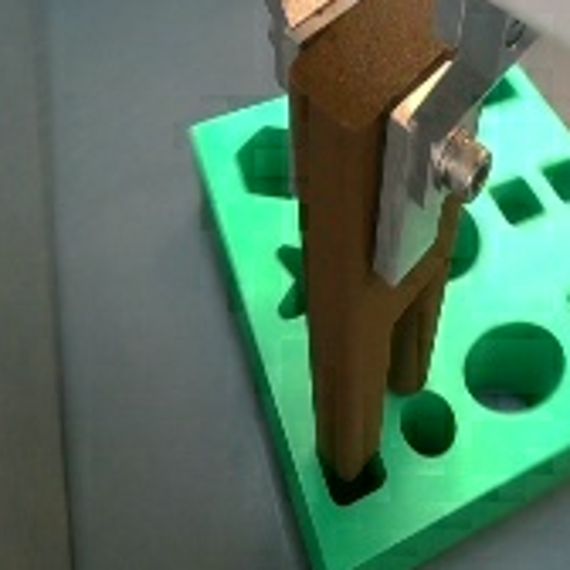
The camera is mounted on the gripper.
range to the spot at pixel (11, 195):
362mm.
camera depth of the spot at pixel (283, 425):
250mm.
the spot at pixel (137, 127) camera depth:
429mm.
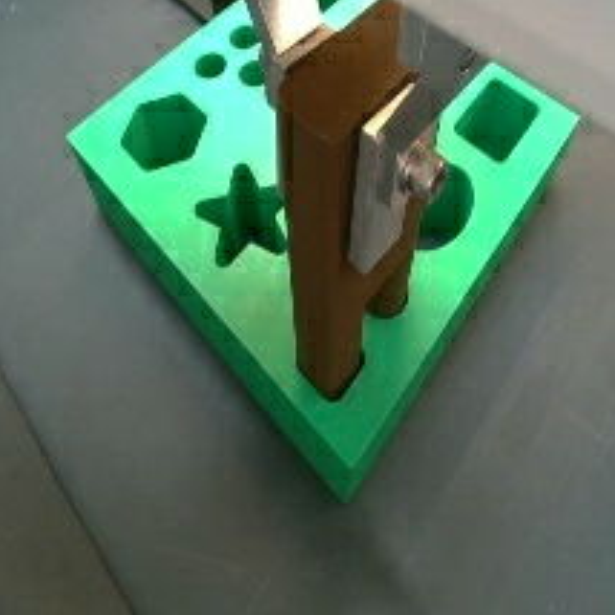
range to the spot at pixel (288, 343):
220mm.
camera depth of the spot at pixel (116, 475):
244mm.
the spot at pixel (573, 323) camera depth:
279mm.
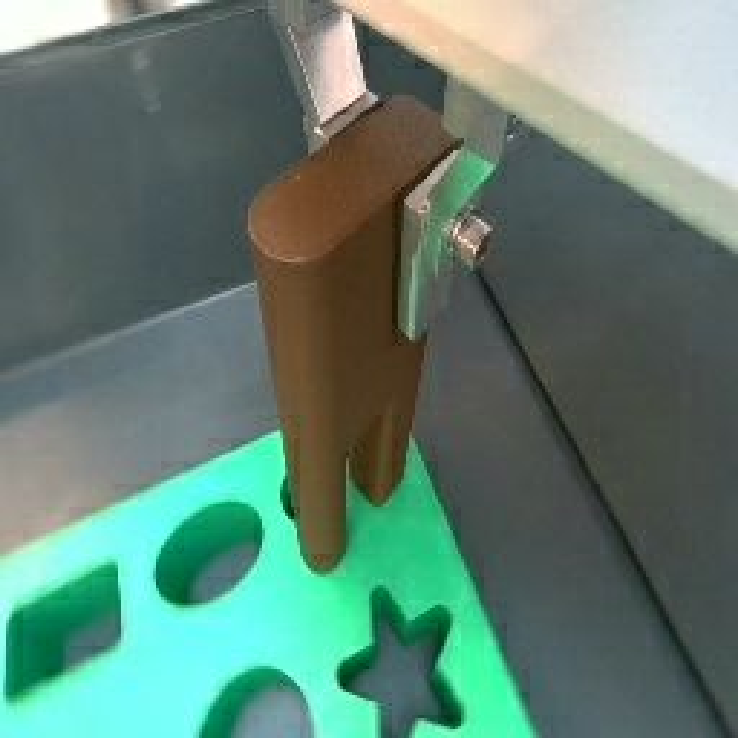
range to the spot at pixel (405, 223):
119mm.
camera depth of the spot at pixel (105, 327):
353mm.
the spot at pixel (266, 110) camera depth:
321mm.
